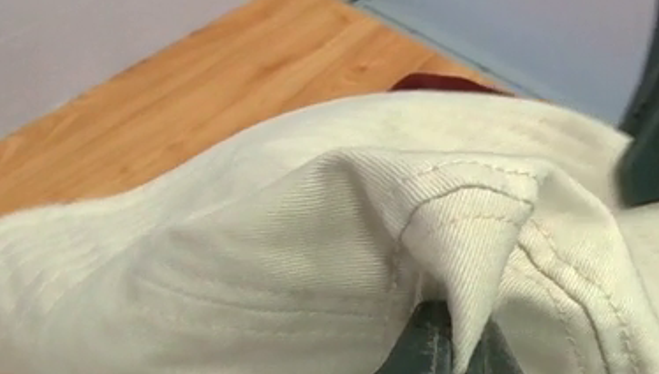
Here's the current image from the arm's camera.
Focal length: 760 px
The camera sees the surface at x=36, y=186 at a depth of 64cm.
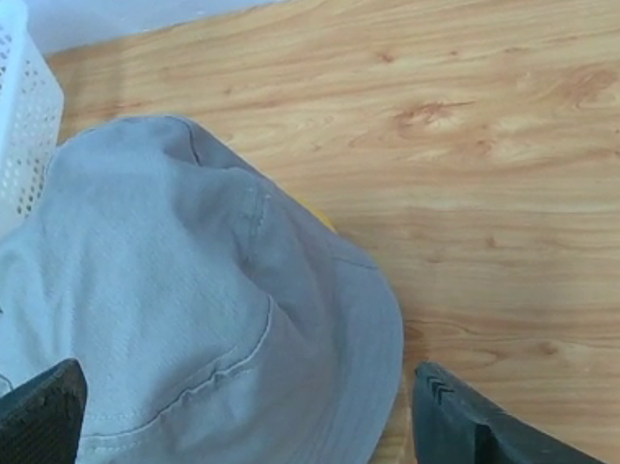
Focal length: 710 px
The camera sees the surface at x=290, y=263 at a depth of 30cm.
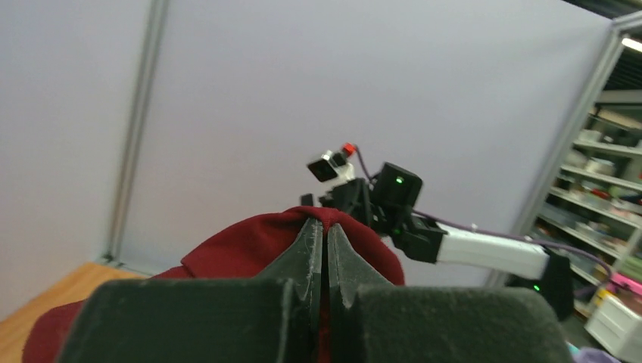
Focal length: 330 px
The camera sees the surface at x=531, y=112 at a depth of 82cm.
